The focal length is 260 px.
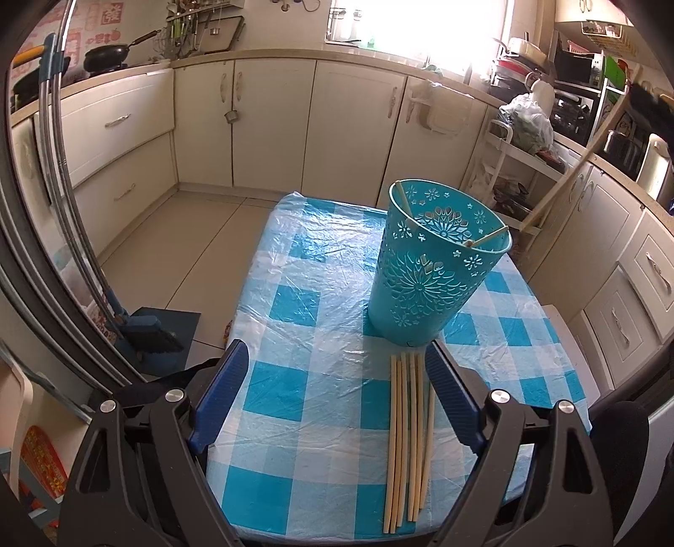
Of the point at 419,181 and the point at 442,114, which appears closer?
the point at 419,181

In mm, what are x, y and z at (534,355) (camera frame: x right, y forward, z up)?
(301, 291, -124)

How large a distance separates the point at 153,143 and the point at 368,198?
3.614 feet

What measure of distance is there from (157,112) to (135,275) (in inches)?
29.69

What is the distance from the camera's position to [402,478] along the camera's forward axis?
0.17 metres

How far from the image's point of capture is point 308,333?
28.6 cm

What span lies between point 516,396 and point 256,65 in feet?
4.28

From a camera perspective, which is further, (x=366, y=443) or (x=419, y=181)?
(x=419, y=181)

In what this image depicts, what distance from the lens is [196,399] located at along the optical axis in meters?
0.07

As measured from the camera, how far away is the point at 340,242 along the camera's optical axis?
414 mm

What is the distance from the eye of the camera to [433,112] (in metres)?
0.77

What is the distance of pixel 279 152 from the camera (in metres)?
1.09

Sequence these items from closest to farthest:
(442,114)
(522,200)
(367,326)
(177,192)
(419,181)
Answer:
(419,181) < (367,326) < (442,114) < (522,200) < (177,192)

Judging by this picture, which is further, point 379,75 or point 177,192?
point 177,192

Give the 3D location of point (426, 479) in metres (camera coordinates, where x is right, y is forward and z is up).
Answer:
(0.084, 0.171, -0.190)

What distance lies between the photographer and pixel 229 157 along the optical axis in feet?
3.66

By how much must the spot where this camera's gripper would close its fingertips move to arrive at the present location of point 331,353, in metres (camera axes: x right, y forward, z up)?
(-0.004, 0.142, -0.052)

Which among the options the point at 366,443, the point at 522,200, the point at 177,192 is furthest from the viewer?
the point at 177,192

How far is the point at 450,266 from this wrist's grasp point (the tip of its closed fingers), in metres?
0.12

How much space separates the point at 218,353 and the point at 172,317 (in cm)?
20.8

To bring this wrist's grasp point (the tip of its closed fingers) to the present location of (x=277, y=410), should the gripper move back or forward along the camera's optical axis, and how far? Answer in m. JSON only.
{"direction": "forward", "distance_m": 0.084}

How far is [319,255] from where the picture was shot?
0.38 m

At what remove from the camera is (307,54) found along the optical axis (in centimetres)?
76.1

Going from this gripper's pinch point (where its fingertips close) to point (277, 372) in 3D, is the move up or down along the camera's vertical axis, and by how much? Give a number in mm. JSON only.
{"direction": "down", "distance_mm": 65}

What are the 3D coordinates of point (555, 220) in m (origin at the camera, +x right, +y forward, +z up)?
(0.941, 0.790, 0.226)

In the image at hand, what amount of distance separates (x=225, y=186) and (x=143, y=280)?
672mm

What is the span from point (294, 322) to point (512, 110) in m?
1.03
